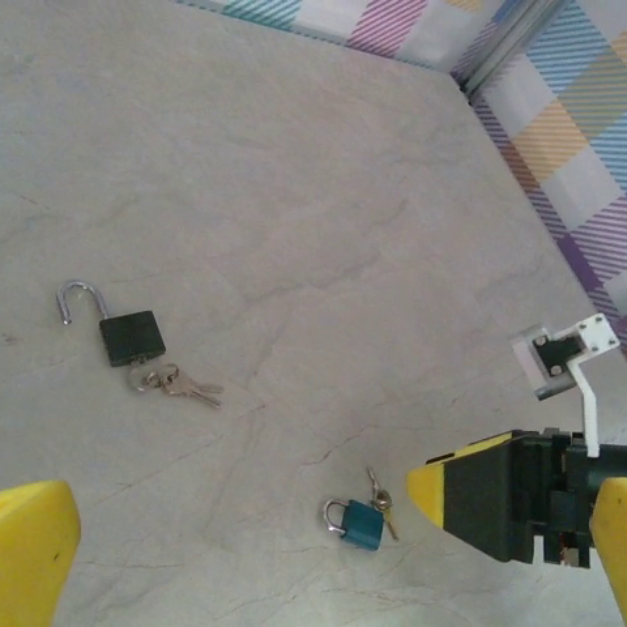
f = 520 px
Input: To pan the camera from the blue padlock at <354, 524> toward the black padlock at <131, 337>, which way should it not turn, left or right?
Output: right
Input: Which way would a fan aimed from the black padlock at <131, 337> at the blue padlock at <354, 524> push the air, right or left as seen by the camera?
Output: right
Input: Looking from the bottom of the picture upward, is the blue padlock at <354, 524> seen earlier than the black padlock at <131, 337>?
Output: yes
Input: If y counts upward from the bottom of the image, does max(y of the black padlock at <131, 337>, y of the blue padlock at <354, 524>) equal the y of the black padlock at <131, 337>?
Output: yes
